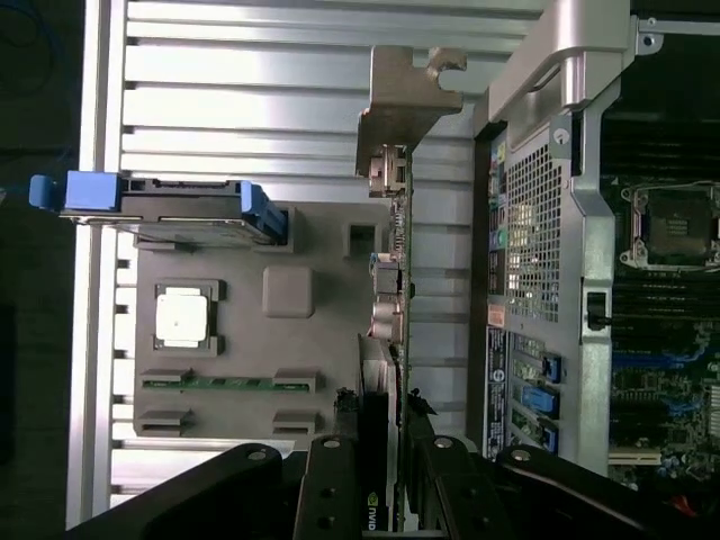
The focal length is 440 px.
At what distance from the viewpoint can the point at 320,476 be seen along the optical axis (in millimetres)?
90

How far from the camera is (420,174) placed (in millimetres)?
398

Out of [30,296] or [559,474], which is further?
[30,296]

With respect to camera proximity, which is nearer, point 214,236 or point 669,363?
point 214,236

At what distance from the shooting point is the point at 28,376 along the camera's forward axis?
47.50 inches

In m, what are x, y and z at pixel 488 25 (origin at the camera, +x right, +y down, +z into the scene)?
(0.118, -0.228, 0.400)

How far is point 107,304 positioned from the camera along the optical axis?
1.276 ft

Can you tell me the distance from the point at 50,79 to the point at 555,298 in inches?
57.34

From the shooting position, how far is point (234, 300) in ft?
1.265

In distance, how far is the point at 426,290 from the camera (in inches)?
15.61

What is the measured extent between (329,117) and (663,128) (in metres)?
0.292

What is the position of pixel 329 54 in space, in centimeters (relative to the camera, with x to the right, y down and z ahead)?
(-2.7, -20.0, 39.8)

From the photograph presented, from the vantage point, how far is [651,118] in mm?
378

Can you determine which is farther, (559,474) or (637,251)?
(637,251)

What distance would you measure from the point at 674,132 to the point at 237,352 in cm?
42.6

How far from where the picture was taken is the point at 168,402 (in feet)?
1.250

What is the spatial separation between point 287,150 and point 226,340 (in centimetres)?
17.7

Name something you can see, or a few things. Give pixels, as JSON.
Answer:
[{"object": "gpu", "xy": [396, 287]}]
